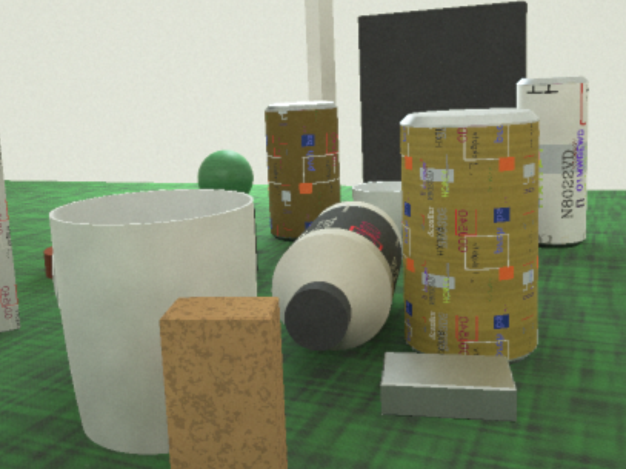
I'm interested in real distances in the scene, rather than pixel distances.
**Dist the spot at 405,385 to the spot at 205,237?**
4.2 inches.

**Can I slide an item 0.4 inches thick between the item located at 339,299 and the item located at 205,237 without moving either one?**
Yes.

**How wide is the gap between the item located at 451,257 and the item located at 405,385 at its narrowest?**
0.6 inches.

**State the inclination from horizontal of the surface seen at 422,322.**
90 deg.

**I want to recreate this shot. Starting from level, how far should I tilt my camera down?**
12 deg.

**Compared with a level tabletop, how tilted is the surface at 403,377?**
2 deg.

